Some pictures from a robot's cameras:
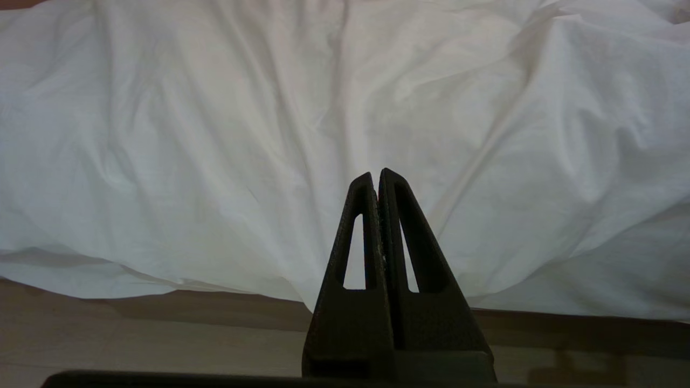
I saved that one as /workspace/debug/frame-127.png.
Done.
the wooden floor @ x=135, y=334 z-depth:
36.8 inches
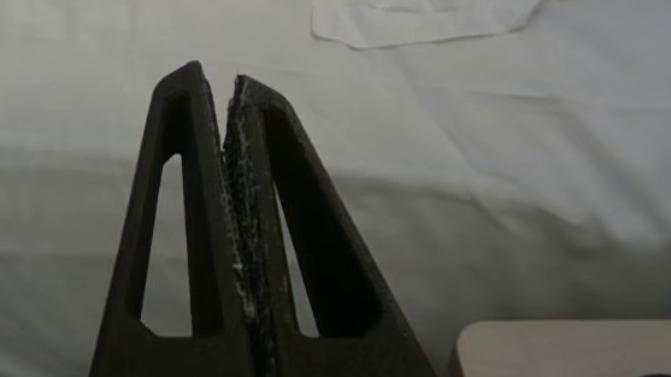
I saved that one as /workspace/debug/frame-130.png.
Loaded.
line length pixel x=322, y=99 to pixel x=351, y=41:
1.6 inches
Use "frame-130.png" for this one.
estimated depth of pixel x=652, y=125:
17.3 inches
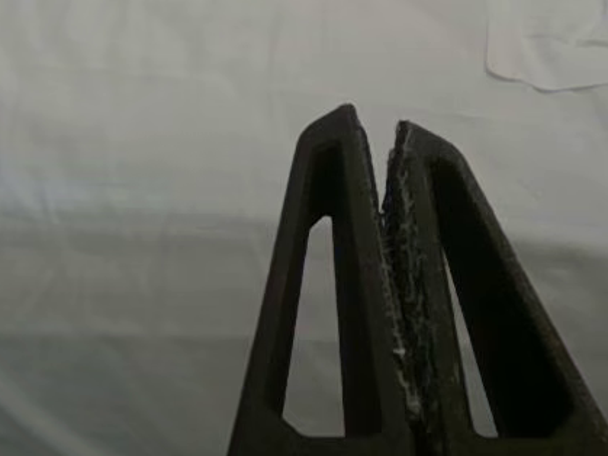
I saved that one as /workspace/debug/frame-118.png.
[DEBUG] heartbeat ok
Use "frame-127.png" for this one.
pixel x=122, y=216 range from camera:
13.8 inches
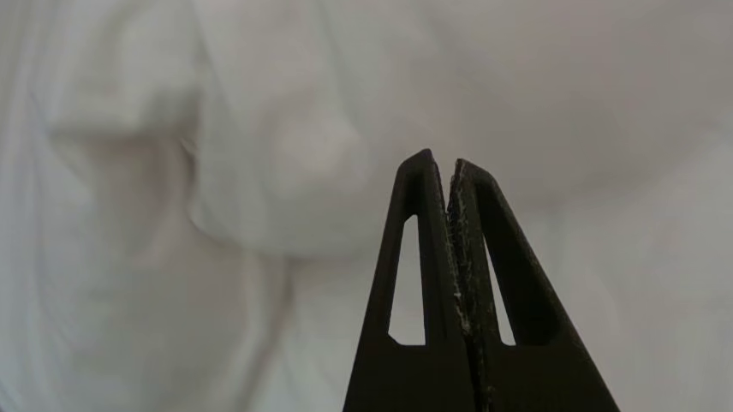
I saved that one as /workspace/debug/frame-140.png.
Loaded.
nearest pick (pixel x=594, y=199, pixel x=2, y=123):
pixel x=594, y=199
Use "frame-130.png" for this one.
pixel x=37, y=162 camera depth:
14.9 inches
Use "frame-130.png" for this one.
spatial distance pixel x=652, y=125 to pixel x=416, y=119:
4.8 inches
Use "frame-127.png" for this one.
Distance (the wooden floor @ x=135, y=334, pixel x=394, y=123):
37.6 inches
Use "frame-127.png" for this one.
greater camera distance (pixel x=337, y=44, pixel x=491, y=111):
pixel x=337, y=44
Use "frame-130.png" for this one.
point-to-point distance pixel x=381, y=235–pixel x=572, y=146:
4.2 inches
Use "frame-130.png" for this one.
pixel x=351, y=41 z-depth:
16.9 inches
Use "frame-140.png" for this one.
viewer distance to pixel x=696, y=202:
12.2 inches
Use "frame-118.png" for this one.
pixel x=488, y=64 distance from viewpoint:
16.8 inches
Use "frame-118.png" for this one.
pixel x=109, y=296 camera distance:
16.4 inches
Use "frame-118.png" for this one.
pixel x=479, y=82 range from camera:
16.6 inches
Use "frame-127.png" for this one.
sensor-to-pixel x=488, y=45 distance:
15.7 inches
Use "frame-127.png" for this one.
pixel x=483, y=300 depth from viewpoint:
14.6 inches
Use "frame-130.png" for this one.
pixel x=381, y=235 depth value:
16.6 inches
